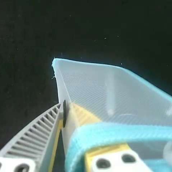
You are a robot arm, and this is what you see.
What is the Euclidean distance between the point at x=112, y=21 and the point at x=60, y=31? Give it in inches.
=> 4.4 in or so.
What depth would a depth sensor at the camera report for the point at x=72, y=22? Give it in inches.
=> It's roughly 13.6 in from the lens.
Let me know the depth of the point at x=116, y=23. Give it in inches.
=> The camera is 13.6 in from the point at x=116, y=23.
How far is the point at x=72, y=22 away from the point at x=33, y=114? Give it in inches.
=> That's roughly 8.0 in.
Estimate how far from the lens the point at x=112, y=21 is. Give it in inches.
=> The camera is 13.6 in from the point at x=112, y=21.
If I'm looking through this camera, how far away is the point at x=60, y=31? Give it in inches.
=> The point at x=60, y=31 sits about 13.3 in away.
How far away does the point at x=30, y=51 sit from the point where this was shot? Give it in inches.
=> Around 12.9 in.
